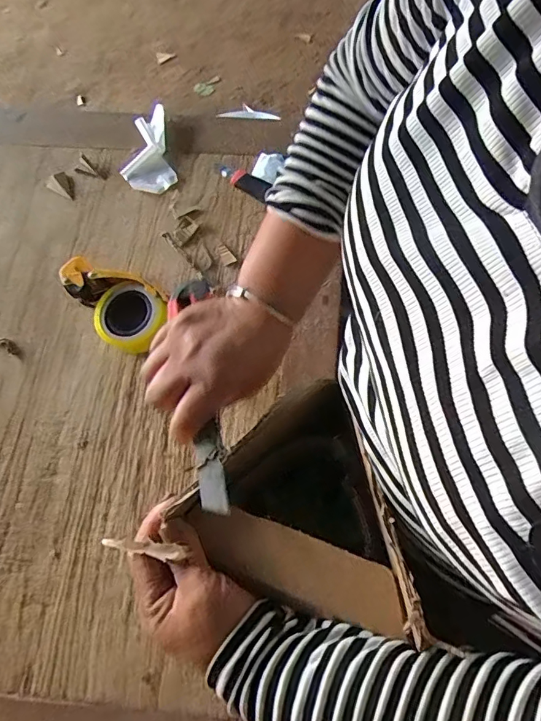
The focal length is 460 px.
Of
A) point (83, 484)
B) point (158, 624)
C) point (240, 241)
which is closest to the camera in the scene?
point (158, 624)

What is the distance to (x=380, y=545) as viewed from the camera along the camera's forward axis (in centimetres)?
33.8

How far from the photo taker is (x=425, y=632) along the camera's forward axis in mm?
281

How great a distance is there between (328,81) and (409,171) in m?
0.194

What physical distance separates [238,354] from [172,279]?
44.2cm

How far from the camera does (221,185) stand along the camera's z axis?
2.550 feet

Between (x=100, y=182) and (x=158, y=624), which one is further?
(x=100, y=182)

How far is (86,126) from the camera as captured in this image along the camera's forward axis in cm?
82.3

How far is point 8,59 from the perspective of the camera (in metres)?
1.514

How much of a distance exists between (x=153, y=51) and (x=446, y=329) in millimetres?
1959

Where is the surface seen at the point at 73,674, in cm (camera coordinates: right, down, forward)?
(-24.3, 38.4, 62.6)

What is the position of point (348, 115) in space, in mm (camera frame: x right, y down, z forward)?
(59, -187, 332)

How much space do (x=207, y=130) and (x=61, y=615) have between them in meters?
0.776

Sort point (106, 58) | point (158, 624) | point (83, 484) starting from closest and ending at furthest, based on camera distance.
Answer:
point (158, 624)
point (83, 484)
point (106, 58)

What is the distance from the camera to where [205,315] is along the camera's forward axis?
364 millimetres

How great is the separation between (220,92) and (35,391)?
1403mm

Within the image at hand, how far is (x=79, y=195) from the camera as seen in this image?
0.792 m

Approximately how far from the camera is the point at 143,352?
71.2 cm

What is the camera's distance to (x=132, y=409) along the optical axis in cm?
70.1

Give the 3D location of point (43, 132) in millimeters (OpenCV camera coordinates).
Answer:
(-410, -412, 807)

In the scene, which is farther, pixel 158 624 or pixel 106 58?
pixel 106 58

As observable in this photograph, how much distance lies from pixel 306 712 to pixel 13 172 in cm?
87.8

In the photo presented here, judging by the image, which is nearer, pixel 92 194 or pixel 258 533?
pixel 258 533
